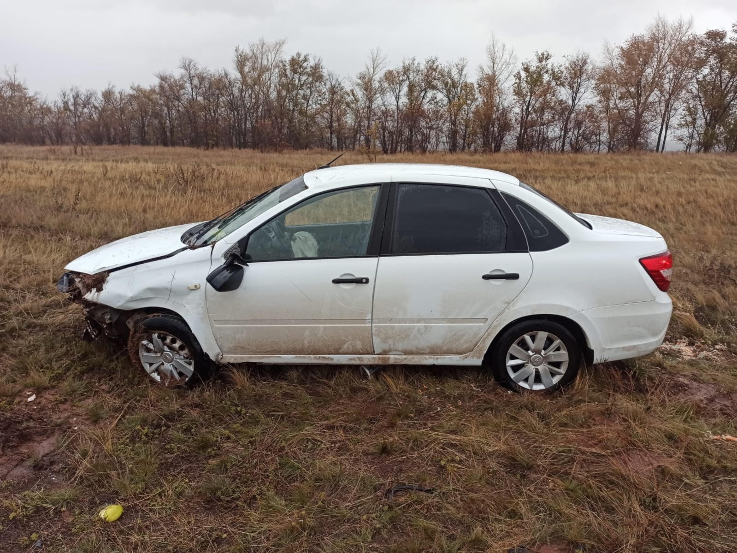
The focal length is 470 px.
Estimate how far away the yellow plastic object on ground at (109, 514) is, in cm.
243.6
